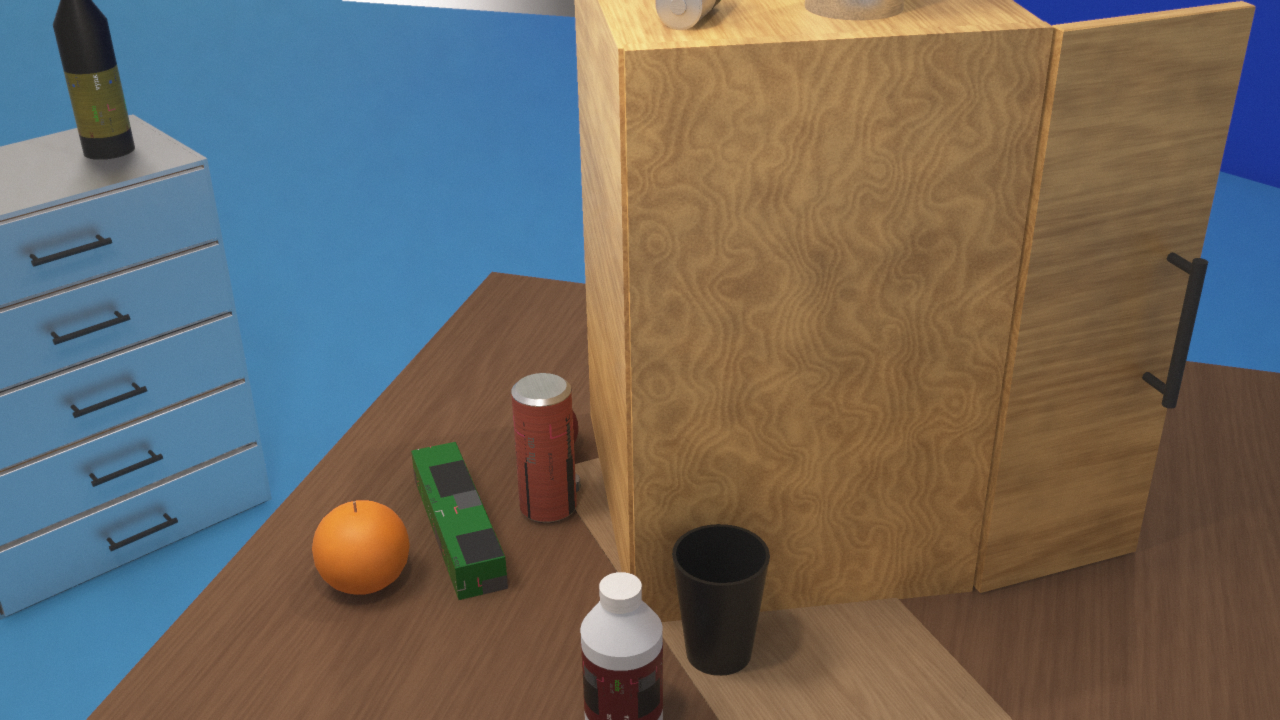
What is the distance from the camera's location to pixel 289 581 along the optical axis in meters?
1.150

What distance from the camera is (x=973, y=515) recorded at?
1.084 meters

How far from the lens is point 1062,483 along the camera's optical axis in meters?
1.090

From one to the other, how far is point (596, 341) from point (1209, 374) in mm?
691

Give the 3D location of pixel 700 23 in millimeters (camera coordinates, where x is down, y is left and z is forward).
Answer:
(-230, -41, 904)

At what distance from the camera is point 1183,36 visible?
91.4 centimetres

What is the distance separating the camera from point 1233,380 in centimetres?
141.9

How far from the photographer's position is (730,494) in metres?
1.039

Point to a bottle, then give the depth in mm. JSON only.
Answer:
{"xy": [622, 654], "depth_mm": 933}

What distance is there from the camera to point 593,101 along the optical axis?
1.058 metres

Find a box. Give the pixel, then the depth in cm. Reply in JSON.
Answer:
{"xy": [459, 521], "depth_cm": 116.2}

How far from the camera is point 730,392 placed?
0.992 metres

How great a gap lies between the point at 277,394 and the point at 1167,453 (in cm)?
222.0

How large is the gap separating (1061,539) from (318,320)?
2548mm

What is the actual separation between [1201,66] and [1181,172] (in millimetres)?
80

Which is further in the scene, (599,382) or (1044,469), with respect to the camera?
(599,382)

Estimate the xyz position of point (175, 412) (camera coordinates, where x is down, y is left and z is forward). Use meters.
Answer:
(0.098, 0.866, 2.461)

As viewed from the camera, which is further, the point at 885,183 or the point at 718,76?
the point at 885,183

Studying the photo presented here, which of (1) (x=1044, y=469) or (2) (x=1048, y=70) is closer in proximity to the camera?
(2) (x=1048, y=70)
